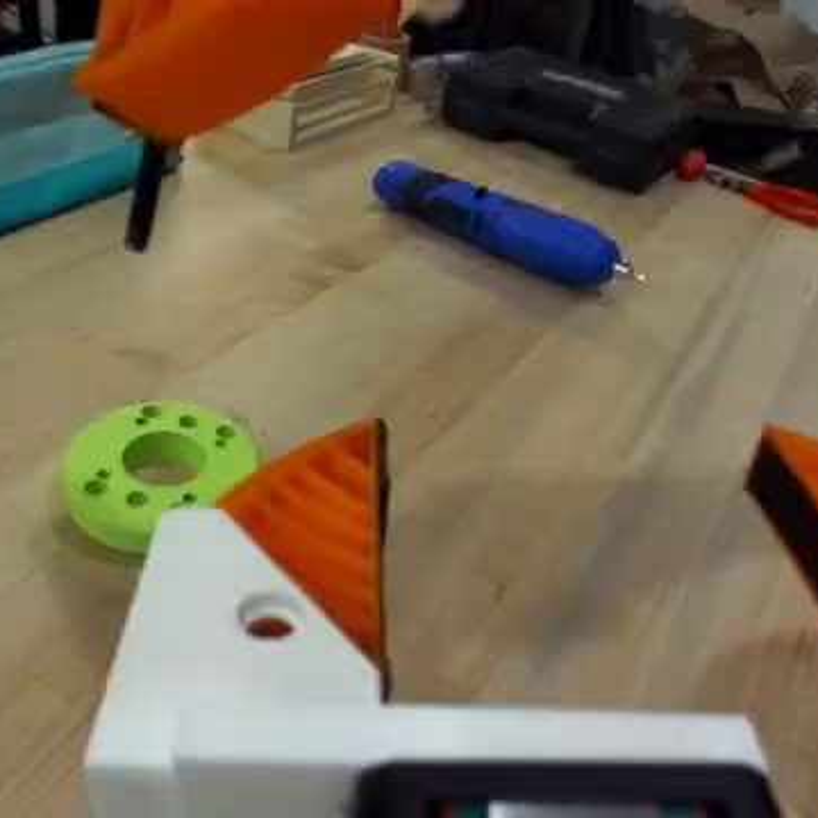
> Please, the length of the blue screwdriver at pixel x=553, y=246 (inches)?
9.0
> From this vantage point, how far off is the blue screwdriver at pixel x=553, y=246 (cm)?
61.3
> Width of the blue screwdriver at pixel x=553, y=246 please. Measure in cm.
4.5
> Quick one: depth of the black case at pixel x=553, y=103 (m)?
0.823
